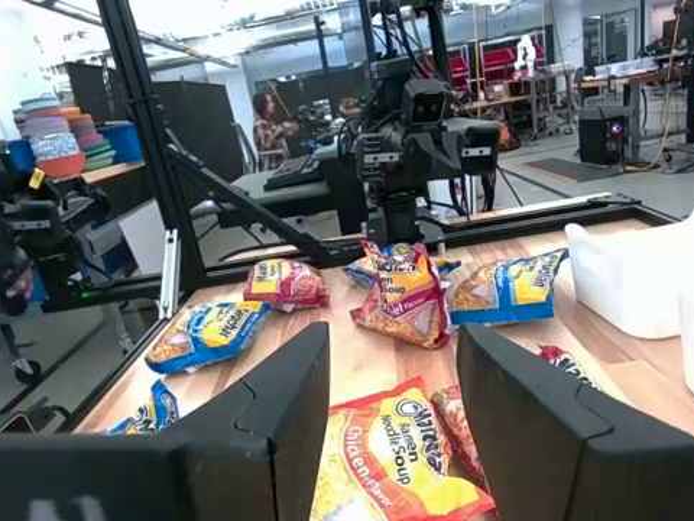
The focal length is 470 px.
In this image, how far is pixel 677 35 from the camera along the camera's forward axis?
13.215 feet

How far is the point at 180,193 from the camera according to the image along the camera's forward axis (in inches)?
28.54

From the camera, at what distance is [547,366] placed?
0.079m

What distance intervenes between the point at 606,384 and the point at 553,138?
540.5 cm

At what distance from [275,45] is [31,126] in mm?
2620

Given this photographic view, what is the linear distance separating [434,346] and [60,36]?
3.881 metres

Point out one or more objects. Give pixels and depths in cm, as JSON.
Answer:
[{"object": "maroon packet", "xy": [398, 294], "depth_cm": 47.6}]

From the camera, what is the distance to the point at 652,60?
426.0 cm

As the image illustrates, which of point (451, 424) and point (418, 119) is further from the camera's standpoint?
point (418, 119)

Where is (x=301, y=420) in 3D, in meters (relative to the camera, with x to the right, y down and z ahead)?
(-0.007, 0.025, 0.071)

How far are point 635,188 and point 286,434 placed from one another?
414.1 cm

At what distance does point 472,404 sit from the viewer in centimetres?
9.3

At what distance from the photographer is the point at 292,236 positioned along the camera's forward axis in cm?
76.9

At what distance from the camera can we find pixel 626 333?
41.5cm

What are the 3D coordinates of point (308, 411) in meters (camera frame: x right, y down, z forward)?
(-0.006, 0.025, 0.077)

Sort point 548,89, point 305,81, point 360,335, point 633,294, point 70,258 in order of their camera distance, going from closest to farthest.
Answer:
point 633,294, point 360,335, point 70,258, point 305,81, point 548,89

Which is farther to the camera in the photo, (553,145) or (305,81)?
(553,145)

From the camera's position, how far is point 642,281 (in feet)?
1.319
